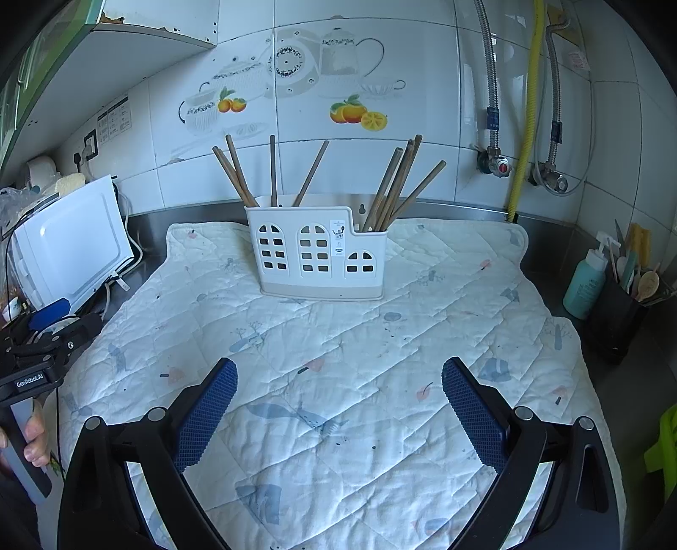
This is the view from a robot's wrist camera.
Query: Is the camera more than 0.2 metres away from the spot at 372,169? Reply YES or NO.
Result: YES
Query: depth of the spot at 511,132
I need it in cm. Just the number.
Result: 33.8
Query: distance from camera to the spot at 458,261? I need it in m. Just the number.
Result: 0.457
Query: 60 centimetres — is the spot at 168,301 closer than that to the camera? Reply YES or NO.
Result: YES
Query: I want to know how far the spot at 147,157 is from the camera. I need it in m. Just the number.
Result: 0.453
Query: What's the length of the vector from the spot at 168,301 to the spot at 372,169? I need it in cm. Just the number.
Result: 43.7
